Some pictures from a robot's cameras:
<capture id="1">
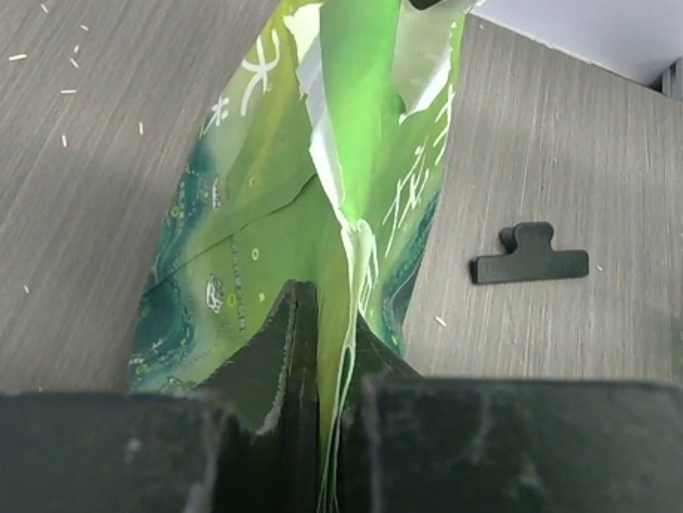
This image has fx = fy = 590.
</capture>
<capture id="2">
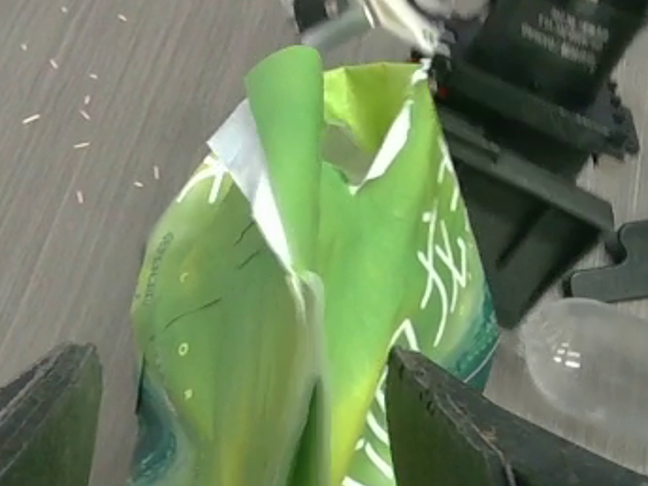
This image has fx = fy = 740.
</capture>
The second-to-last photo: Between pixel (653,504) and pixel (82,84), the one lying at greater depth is pixel (82,84).
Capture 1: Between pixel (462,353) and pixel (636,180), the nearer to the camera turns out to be pixel (462,353).
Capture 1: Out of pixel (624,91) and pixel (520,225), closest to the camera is pixel (520,225).
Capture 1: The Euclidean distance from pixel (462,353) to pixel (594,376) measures 0.108m.
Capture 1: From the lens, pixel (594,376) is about 0.443m away.
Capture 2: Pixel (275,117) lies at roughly 0.163m from the camera.
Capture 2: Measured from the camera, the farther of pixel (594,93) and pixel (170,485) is pixel (594,93).
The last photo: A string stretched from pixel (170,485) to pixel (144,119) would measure 0.312m.
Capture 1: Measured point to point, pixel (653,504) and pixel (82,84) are 0.453m apart.
